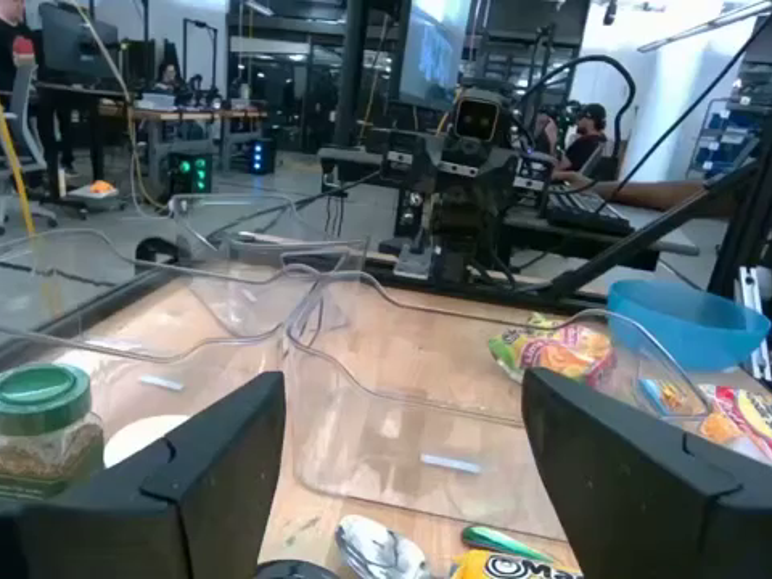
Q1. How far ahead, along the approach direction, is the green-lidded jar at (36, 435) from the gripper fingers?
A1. 96 millimeters ahead.

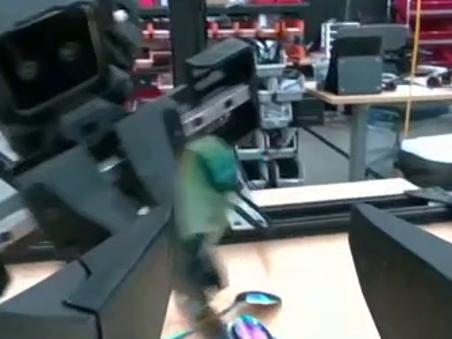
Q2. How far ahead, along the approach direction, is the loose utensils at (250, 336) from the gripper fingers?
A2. 212 millimeters ahead.

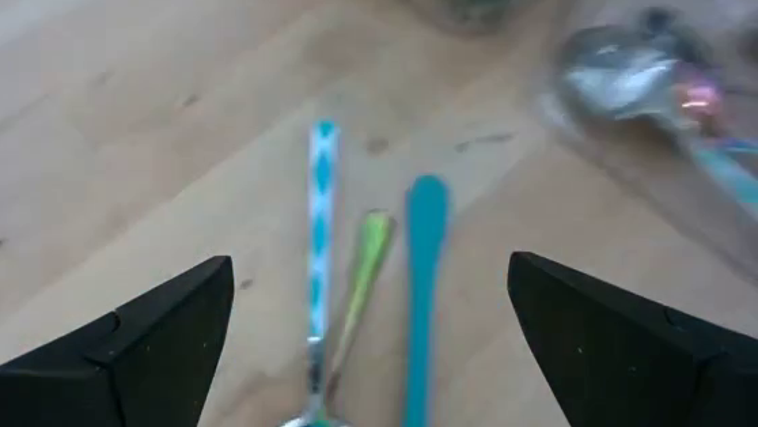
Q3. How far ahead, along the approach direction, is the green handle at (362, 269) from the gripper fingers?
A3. 72 millimeters ahead.

